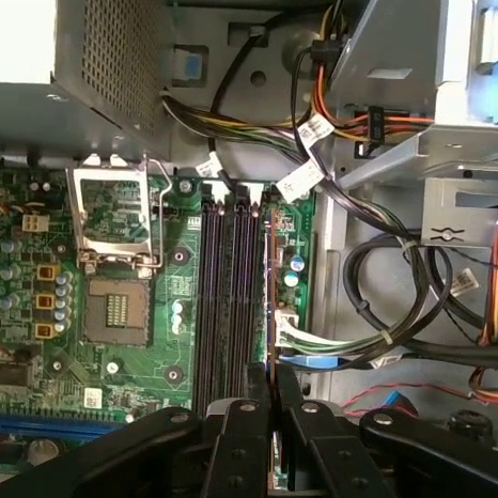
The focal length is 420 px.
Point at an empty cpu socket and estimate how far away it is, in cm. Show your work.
Location: (117, 305)
Edge pixels: (115, 343), (119, 279)
Span in the image = sqrt((119 - 115)^2 + (343 - 279)^2) = 64 px
Real span ≈ 4.1 cm
Distance from the camera = focal length * real span / span in the image = 420 * 4.1 / 64 = 26.9 cm
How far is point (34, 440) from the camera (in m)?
0.269
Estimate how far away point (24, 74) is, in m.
0.118
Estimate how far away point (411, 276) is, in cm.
27.3
